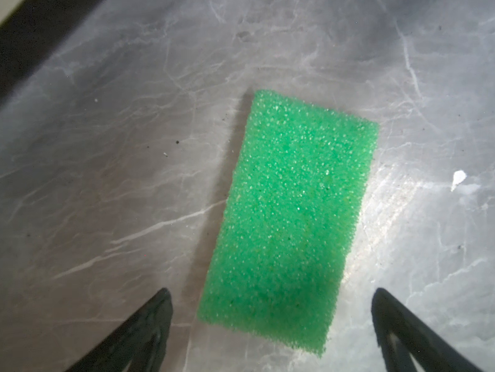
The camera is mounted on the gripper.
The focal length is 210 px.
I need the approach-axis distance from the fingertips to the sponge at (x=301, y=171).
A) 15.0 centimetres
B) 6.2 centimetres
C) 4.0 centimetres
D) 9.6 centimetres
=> C
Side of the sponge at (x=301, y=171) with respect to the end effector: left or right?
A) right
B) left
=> A
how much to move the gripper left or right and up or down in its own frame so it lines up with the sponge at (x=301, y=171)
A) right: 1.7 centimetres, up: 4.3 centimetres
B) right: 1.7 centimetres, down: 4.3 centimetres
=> A
